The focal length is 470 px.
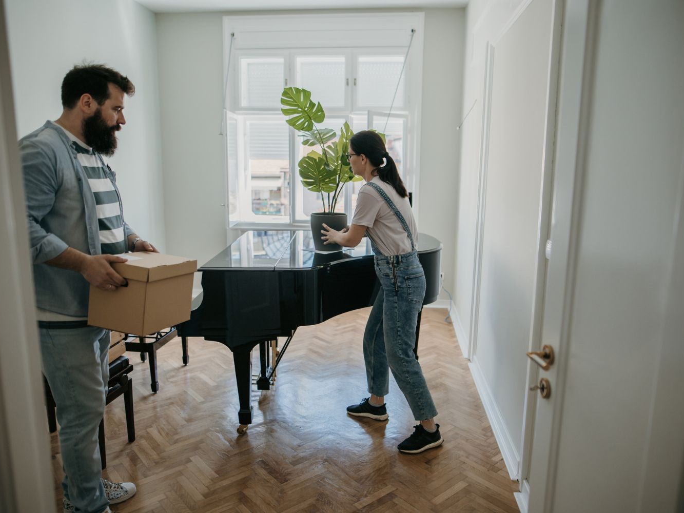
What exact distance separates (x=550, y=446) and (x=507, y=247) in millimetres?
1592

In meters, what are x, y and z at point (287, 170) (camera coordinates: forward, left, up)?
(5.30, 0.61, 0.96)

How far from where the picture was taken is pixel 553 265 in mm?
1182

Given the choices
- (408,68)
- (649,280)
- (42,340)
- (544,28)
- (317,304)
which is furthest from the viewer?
(408,68)

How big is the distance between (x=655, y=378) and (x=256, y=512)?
5.80 feet

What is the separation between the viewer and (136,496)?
2.13m

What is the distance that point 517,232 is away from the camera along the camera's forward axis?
239 centimetres

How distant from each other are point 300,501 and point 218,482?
0.42m

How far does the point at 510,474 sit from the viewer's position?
2.28 meters

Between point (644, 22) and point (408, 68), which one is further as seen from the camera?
point (408, 68)

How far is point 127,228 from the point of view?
2.12m

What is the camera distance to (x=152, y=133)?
5.01 metres

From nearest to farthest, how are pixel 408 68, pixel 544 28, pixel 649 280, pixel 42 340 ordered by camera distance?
pixel 649 280
pixel 42 340
pixel 544 28
pixel 408 68

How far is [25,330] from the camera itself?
714mm

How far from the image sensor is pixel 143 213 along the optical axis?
487cm

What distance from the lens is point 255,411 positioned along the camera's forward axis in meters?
2.89

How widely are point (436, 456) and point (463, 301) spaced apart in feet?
6.95

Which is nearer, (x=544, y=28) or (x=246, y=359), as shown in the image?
(x=544, y=28)

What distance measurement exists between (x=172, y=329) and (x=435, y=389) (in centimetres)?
181

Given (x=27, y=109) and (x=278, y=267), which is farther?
(x=27, y=109)

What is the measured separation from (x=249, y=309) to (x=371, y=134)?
106 centimetres

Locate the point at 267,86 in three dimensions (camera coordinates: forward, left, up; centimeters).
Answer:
(509, 80, 182)

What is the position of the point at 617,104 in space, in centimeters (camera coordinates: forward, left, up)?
(92, -54, 30)
